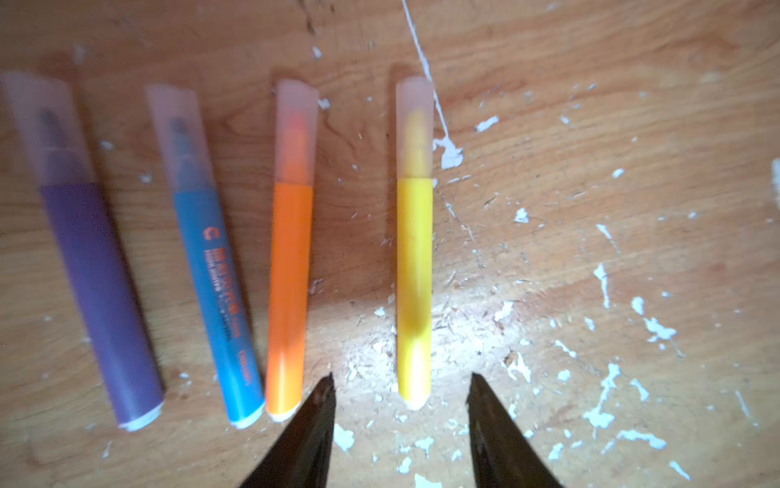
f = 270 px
To separate the purple pen at (115, 306) from the gripper, is it good advice to move the purple pen at (115, 306) toward the camera image's left?
a) yes
b) no
a
In a horizontally flipped copy of this photo, is the yellow pen at (412, 88) to the right or left of the purple pen at (115, 306)?
a) left
b) right
a
Ranked by vertical place in the image, with rank 1 nearest the top edge, which of the yellow pen at (412, 88) or the purple pen at (115, 306) has the lower-numbered rank?
a) the yellow pen
b) the purple pen
a
